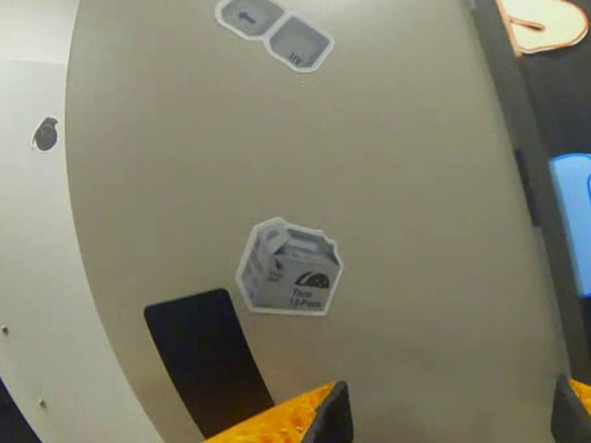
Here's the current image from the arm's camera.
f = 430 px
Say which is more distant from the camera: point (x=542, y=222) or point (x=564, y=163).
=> Point (x=564, y=163).
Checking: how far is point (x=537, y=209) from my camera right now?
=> 219 mm.
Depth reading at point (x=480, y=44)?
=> 226 mm.
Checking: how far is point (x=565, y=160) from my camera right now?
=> 611 mm.
